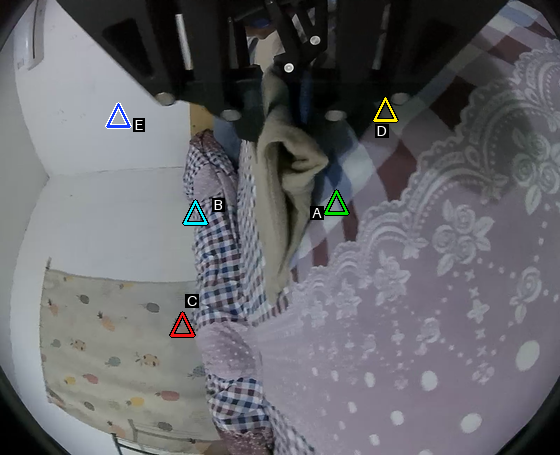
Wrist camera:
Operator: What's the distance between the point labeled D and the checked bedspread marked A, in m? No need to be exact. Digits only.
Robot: 0.08
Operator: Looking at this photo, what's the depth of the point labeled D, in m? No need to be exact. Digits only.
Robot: 0.10
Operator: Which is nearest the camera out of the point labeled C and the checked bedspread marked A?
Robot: checked bedspread marked A
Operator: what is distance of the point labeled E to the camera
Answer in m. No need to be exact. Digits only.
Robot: 1.24
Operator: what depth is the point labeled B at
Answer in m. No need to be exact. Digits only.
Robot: 1.11
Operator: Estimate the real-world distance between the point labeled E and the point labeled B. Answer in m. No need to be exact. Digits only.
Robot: 1.18
